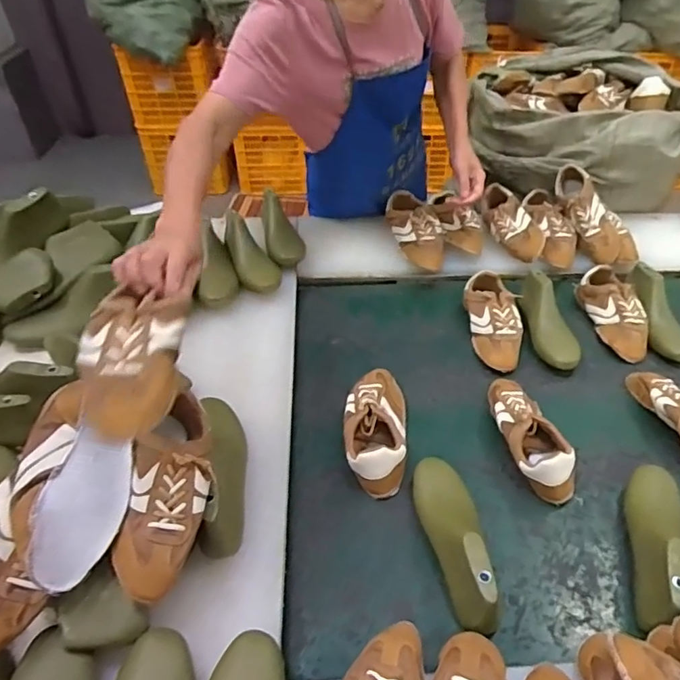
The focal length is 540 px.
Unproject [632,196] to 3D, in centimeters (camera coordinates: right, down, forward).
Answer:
(75.7, -36.8, 137.1)

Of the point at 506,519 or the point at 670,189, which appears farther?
the point at 670,189

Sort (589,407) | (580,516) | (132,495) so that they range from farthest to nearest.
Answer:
(589,407)
(580,516)
(132,495)

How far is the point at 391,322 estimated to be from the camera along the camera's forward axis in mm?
1133

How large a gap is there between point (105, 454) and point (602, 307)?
0.962 meters

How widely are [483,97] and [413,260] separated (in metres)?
0.519

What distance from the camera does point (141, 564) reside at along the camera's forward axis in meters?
0.572

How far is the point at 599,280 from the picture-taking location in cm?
115.7

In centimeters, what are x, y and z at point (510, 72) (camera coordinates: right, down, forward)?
(50.8, -78.2, 163.3)

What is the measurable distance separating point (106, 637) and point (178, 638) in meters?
0.074

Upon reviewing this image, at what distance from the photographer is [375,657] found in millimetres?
555

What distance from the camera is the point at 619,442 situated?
2.838ft

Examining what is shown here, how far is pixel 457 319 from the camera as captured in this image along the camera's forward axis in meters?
1.138

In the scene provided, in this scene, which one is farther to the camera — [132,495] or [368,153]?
[368,153]

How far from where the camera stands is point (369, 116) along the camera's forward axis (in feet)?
3.645

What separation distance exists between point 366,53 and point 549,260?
575mm

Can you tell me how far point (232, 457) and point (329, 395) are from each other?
23.2 cm

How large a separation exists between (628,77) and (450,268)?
798 mm

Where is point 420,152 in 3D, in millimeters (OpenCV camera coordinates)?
(202, -455, 1359)

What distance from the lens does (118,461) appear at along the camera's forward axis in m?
0.626

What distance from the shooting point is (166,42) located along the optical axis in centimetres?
256.9

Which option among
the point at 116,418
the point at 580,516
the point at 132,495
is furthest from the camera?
the point at 580,516

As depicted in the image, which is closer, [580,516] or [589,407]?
[580,516]
